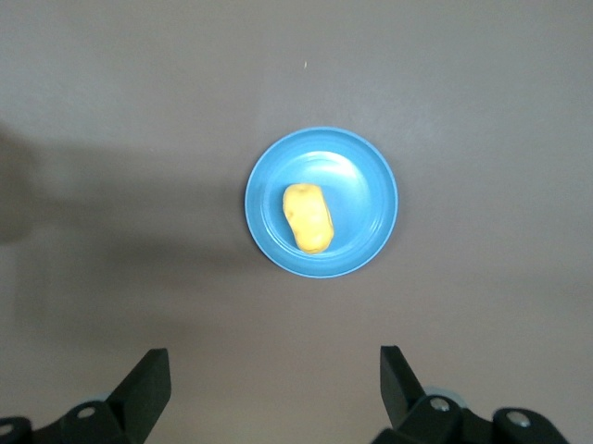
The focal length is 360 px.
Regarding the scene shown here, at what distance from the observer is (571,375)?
1.702 ft

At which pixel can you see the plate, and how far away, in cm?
[370, 167], 45.5 cm

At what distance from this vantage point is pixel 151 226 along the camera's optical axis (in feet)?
1.598

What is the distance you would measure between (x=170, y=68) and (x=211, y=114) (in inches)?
2.94

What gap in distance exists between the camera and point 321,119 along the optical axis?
0.455m

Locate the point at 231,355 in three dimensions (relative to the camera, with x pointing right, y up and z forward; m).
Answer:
(-0.099, -0.194, 0.523)

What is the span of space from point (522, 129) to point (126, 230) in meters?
0.537

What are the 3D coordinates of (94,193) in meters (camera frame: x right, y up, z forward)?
(-0.276, 0.040, 0.480)

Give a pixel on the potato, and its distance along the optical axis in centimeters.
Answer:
[308,217], 43.6 centimeters

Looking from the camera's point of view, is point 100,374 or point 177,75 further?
point 100,374

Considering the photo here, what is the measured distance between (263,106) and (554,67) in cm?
36.3

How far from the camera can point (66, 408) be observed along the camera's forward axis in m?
0.540

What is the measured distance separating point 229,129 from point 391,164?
21.4cm

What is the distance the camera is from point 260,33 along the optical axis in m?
0.436

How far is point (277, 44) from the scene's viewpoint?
0.438 m

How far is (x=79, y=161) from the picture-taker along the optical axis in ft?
1.547

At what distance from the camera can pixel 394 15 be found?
1.409ft

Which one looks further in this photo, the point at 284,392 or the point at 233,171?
the point at 284,392
